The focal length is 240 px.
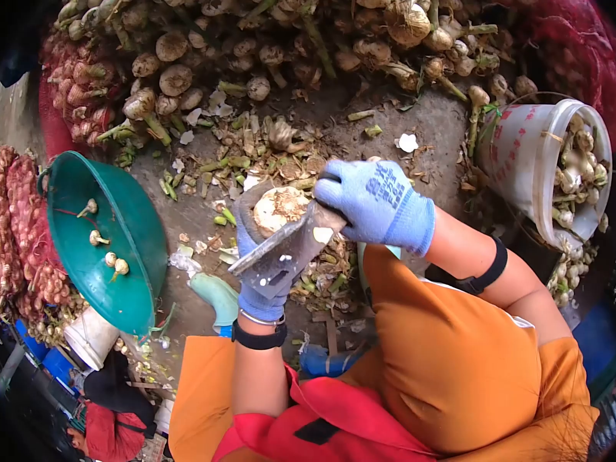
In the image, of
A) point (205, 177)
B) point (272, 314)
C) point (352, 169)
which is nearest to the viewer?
point (352, 169)

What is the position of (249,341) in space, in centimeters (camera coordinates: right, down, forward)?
(-7.2, 13.4, 25.9)

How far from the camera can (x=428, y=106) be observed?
37.9 centimetres

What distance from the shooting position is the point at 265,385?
25.8 cm

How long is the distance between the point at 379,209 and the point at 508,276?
186 millimetres

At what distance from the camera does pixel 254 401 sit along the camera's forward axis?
252mm

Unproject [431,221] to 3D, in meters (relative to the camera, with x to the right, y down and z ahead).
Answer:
(0.132, -0.011, 0.228)

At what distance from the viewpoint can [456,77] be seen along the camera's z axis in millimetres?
334

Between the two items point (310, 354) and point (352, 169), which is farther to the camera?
point (310, 354)

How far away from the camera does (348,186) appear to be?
0.734ft

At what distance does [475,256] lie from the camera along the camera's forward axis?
0.218 m

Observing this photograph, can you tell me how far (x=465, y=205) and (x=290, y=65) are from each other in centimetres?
46.9

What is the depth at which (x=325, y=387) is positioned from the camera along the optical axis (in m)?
0.222

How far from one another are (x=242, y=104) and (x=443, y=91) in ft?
1.340

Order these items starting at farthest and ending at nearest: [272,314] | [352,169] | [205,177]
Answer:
[205,177]
[272,314]
[352,169]

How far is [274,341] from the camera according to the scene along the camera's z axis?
0.888 ft

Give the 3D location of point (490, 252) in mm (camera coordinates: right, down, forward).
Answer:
(213, 25, 215)

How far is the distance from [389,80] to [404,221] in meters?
0.310

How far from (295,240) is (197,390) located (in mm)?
423

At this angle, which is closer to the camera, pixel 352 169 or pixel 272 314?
pixel 352 169

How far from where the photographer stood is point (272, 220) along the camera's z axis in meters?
0.231

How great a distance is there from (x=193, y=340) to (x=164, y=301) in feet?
0.899
